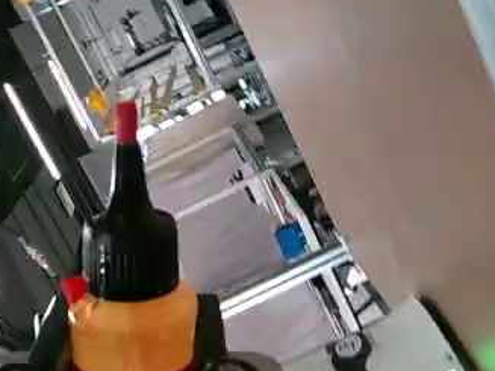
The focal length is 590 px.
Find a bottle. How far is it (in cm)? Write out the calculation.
Position in the image: (132, 324)
Edge pixels: (87, 286), (189, 286)
Span in the image = 189 − 87 = 102 px
Actual span ≈ 2.3 cm
Depth = focal length × actual span / span in the image = 590 × 2.3 / 102 = 13.3 cm
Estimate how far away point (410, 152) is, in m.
0.55
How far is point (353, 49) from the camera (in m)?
0.56
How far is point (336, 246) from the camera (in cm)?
143.6
